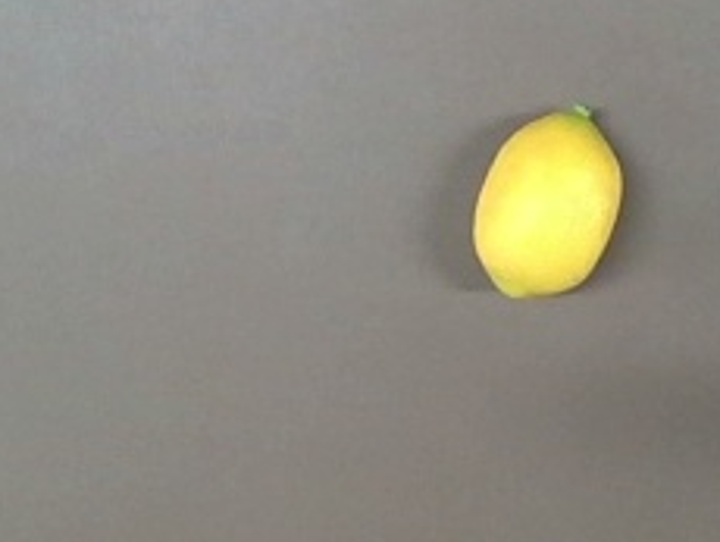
What would you say the width of the lemon is?
[1] 0.260 metres
[2] 0.030 metres
[3] 0.127 metres
[4] 0.062 metres
[4] 0.062 metres
